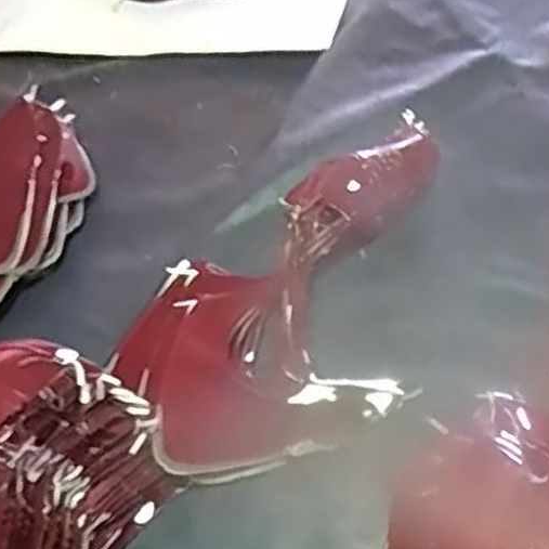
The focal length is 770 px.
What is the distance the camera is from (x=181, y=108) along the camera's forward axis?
34.71 inches

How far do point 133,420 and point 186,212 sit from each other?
26.6 centimetres

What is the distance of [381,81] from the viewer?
760 mm

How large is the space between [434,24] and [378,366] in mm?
371

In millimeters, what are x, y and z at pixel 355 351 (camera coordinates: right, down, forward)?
(66, 62, 619)

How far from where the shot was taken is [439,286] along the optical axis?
63.0 centimetres

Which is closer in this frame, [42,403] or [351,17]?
[42,403]

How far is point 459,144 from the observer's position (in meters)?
0.706

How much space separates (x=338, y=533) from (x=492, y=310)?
219mm

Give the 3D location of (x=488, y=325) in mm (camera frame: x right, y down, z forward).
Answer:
(175, 41, 610)

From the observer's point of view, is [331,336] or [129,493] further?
[331,336]

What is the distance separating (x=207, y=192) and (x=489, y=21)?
0.330 m

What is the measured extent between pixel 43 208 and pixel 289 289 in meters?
0.259

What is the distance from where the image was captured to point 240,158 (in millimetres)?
800

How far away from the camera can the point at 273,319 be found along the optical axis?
64.4cm

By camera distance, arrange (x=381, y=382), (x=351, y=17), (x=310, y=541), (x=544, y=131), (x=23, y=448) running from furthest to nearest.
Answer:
(x=351, y=17)
(x=544, y=131)
(x=381, y=382)
(x=310, y=541)
(x=23, y=448)

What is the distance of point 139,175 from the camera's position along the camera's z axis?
32.54 inches

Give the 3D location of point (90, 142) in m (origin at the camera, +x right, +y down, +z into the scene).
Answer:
(-0.182, -0.131, 0.852)

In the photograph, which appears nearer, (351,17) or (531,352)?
(531,352)

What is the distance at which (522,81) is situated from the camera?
73.7 cm

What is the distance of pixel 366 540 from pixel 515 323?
213 millimetres

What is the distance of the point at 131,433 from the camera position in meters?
0.570

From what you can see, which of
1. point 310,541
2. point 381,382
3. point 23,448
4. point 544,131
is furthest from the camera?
point 544,131
